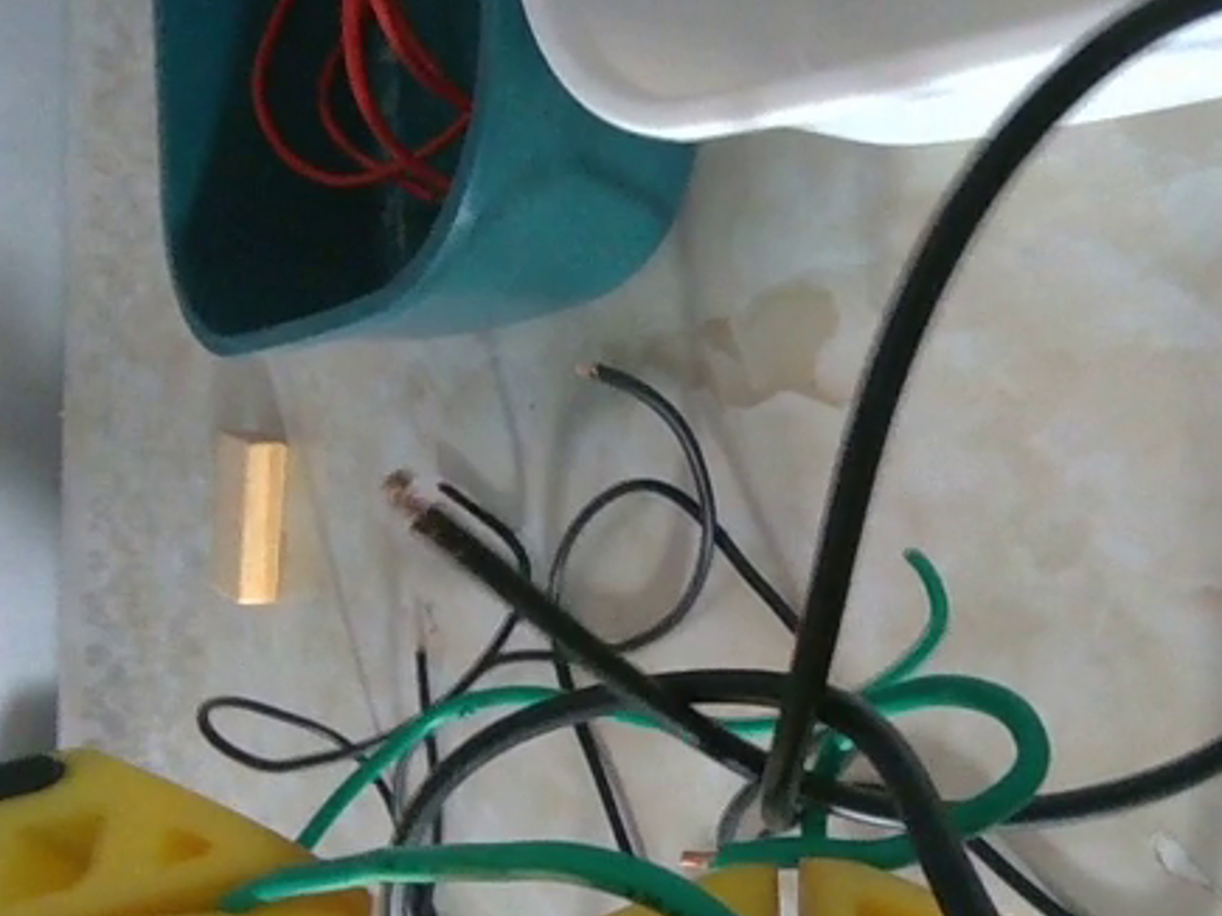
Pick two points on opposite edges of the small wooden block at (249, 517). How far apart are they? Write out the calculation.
Actual span ~ 6.1 cm
Endpoints: (245, 603), (253, 437)
Span in the image = sqrt((253 - 245)**2 + (603 - 437)**2) = 166 px
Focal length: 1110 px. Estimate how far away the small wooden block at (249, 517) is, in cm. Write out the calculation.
Distance = focal length * actual span / span in the image = 1110 * 6.1 / 166 = 40.8 cm
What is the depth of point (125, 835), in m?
0.116
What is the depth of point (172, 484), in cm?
48.1
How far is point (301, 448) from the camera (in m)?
0.393
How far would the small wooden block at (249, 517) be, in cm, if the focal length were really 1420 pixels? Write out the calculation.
Distance = focal length * actual span / span in the image = 1420 * 6.1 / 166 = 52.2 cm
